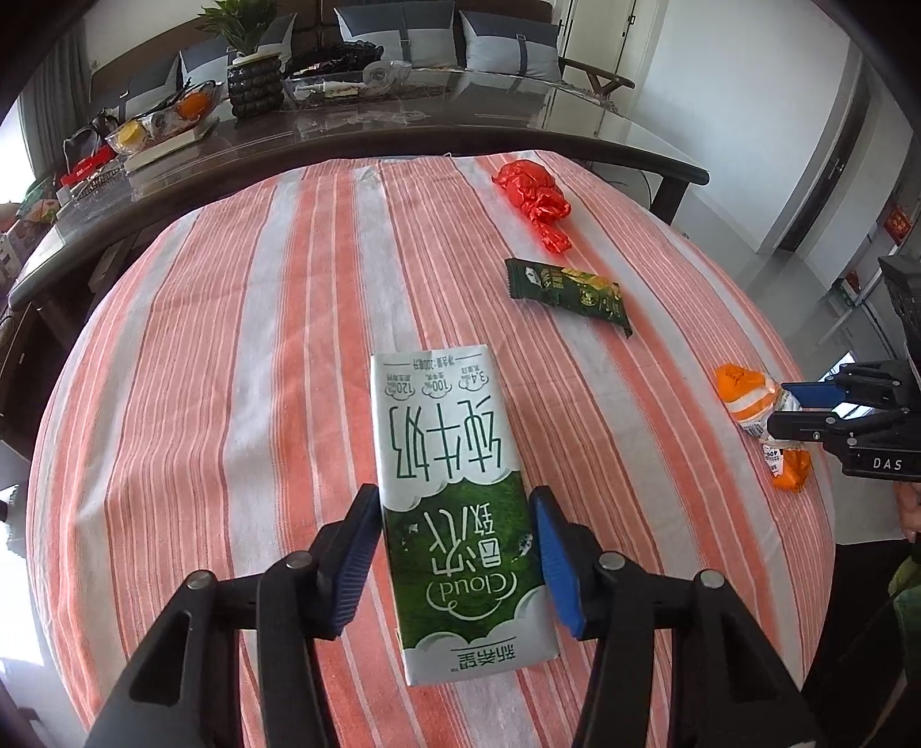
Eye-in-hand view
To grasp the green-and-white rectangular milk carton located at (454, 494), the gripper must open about 4.5 cm.
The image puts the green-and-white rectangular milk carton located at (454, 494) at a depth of 10.6 cm.
